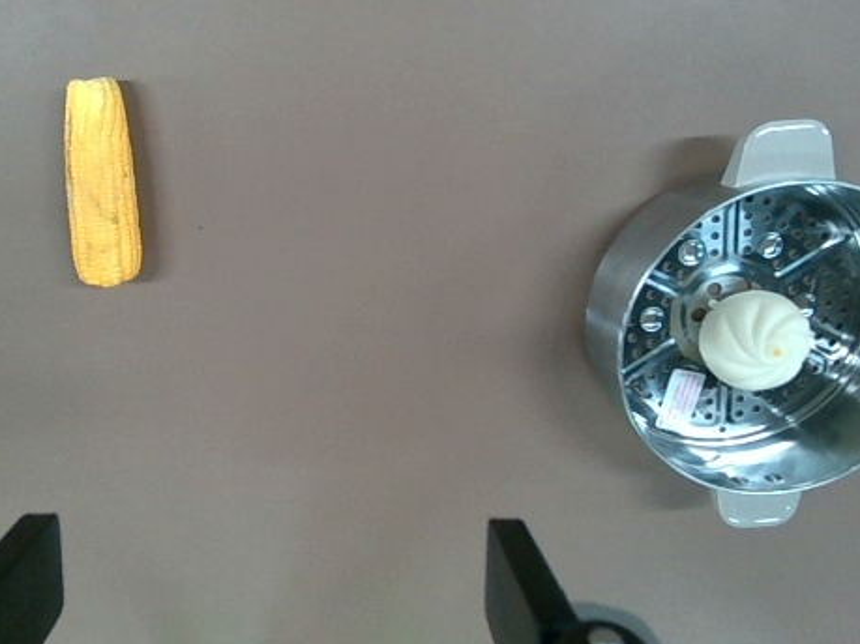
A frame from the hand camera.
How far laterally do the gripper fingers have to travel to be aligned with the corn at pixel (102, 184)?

left: 6.0 inches

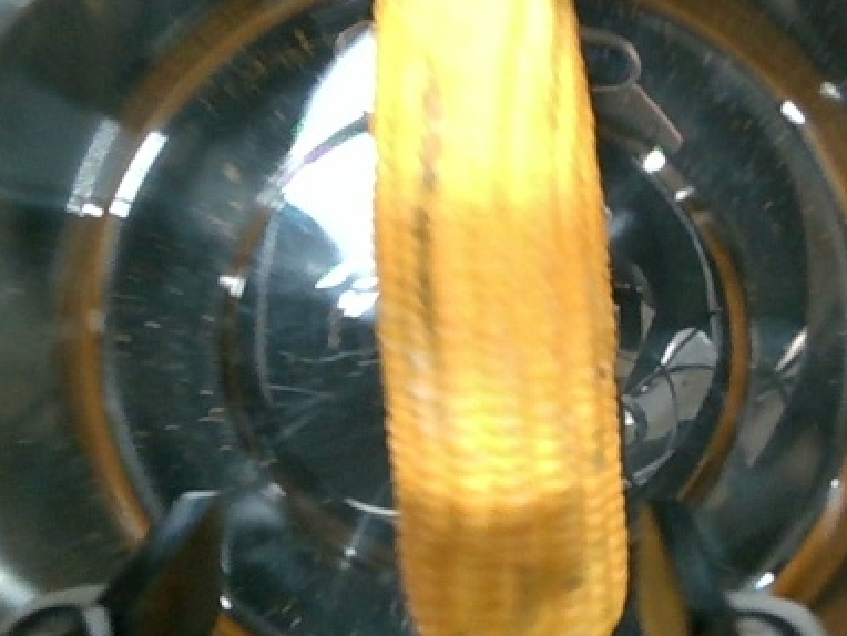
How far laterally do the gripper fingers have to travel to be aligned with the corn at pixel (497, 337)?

right: 0.4 inches

